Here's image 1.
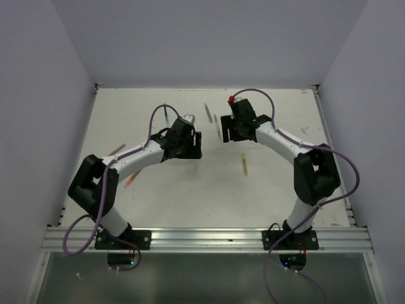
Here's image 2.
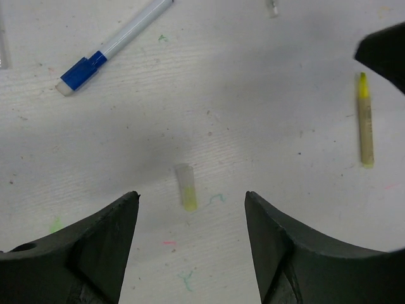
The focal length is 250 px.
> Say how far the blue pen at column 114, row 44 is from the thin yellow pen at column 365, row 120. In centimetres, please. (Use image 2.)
25.8
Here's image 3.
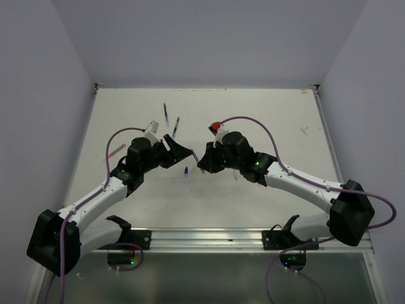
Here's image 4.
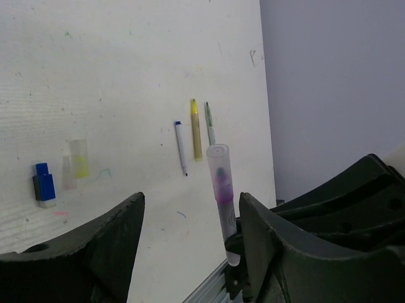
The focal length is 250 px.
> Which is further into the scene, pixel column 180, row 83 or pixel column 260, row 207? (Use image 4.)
pixel column 180, row 83
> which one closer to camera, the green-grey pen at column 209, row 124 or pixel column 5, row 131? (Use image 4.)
pixel column 5, row 131
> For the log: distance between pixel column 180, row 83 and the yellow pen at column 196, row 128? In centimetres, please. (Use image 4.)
7.7
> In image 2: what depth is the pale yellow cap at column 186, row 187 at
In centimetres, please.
22.5
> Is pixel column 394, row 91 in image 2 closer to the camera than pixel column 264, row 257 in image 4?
no
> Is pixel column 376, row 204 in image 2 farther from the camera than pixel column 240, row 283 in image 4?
no
